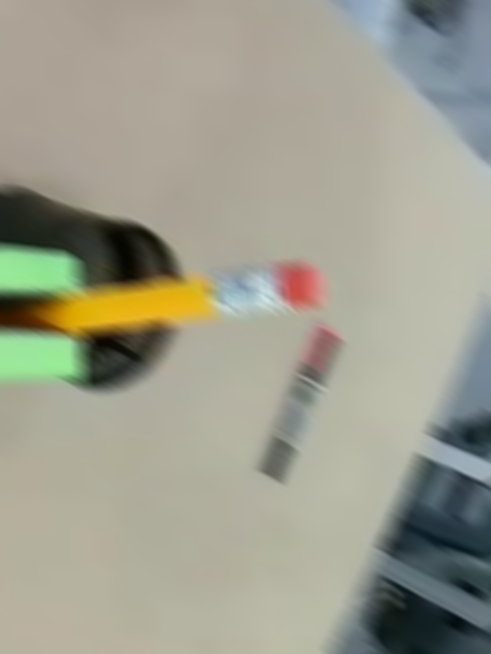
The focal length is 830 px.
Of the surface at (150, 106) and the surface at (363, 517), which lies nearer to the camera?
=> surface at (150, 106)
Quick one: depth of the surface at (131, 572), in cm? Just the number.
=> 59.5
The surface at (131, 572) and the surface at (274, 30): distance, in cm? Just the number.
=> 40.0
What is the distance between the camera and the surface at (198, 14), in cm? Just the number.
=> 49.5
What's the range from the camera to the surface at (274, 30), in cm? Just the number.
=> 54.3
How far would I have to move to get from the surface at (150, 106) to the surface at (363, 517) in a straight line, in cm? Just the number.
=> 47.7
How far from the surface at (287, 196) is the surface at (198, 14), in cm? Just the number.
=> 15.4
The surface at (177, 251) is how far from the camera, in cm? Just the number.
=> 54.1
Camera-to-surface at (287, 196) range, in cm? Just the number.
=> 59.6
